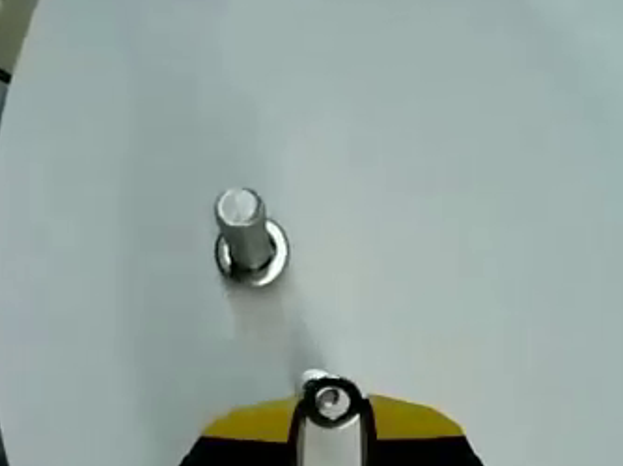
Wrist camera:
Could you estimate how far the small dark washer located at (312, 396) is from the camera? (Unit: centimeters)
The small dark washer located at (312, 396) sits about 12.5 centimeters away.
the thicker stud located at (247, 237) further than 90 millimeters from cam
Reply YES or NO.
YES
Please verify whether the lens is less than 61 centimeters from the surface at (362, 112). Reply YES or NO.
YES
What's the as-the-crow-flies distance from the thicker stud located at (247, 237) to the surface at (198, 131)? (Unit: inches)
Close to 4.6 inches.
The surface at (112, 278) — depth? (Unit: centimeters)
The depth is 19.7 centimeters.
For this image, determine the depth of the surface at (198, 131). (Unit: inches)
Roughly 9.2 inches.
